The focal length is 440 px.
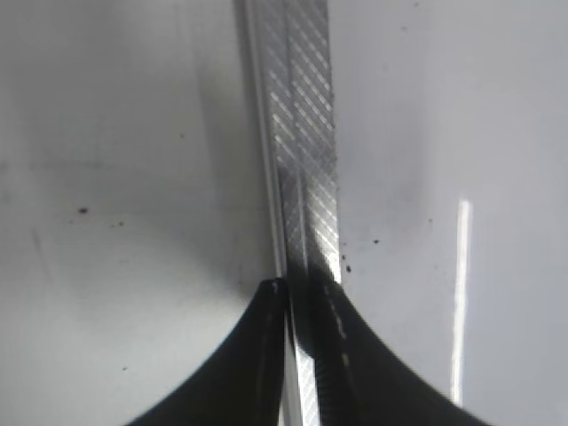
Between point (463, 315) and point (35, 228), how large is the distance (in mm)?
124

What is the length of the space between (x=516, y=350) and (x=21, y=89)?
165mm

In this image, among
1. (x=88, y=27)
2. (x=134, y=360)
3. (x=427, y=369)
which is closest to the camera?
(x=88, y=27)

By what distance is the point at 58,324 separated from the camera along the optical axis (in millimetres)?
110

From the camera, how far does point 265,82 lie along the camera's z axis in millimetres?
98

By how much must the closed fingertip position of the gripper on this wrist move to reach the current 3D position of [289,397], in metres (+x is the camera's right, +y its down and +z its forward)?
(-0.001, 0.024, 0.010)

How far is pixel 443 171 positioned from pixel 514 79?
3.1cm

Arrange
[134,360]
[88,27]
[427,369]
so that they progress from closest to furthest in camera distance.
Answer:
[88,27], [134,360], [427,369]

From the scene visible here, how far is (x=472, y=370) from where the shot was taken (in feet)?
0.488

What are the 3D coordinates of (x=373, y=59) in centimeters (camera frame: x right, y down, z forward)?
(2.2, -3.4, 10.7)

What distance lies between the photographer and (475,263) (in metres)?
0.137

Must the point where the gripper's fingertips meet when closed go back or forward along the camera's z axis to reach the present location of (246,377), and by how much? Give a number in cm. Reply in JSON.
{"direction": "back", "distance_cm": 4.5}

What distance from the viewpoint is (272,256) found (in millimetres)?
117

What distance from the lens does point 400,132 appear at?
0.379ft

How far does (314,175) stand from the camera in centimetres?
10.5

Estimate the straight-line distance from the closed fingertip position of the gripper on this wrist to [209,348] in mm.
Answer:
26

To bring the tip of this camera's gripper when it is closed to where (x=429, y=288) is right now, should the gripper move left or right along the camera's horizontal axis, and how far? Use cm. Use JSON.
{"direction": "right", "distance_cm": 4.1}

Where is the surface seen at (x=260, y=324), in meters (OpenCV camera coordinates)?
(-0.005, 0.027, 0.093)

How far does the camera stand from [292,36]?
3.76 inches

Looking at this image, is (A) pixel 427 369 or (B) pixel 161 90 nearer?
(B) pixel 161 90

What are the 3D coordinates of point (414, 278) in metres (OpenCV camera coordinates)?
(0.038, 0.023, 0.128)

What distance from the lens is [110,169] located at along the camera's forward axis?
9.9 cm

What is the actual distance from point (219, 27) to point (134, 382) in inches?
3.75

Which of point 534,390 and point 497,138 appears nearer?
point 497,138

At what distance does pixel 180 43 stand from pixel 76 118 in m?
0.028

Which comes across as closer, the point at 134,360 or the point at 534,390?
the point at 134,360

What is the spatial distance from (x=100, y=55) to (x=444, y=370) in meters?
0.137
